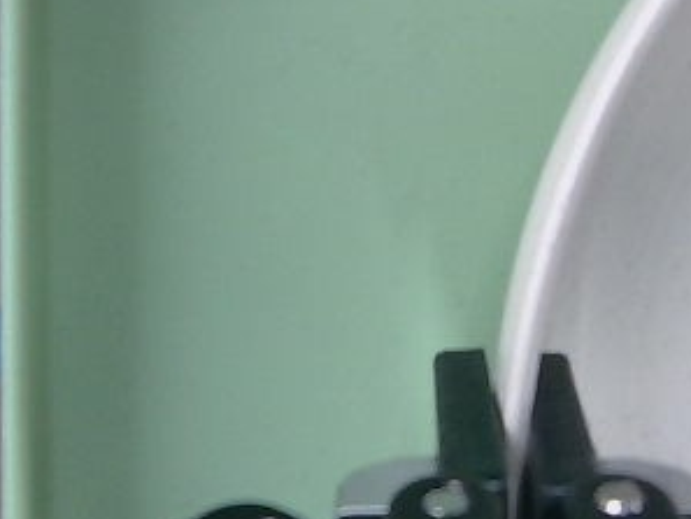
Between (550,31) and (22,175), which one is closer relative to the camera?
(22,175)

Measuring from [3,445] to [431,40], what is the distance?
96 millimetres

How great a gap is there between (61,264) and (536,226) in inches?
2.96

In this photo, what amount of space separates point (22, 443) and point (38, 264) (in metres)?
0.029

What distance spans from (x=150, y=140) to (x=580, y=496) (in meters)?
0.091

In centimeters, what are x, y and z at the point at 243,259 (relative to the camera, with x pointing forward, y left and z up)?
(18.4, 1.7, 0.0)

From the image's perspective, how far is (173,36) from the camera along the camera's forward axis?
171 millimetres

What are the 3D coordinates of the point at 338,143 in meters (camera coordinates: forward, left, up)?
(0.186, 0.001, 0.020)

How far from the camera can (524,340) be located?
0.470 ft

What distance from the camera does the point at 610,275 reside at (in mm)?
164

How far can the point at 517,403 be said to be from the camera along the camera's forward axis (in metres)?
0.141

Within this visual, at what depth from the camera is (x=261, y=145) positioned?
181mm

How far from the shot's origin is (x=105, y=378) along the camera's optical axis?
18.0cm

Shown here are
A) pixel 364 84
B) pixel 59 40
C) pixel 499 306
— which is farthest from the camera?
pixel 499 306

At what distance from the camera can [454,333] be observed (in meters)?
0.204

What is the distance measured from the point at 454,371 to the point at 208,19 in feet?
0.225

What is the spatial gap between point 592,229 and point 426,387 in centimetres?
5.8

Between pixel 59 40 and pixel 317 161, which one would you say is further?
pixel 317 161

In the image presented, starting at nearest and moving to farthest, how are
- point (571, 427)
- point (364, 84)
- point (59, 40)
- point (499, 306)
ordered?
point (571, 427) < point (59, 40) < point (364, 84) < point (499, 306)

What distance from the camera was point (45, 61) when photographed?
6.50 inches

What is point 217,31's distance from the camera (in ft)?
0.569

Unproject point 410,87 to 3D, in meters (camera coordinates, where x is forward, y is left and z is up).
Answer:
(0.189, -0.011, 0.030)

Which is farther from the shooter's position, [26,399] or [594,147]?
[26,399]
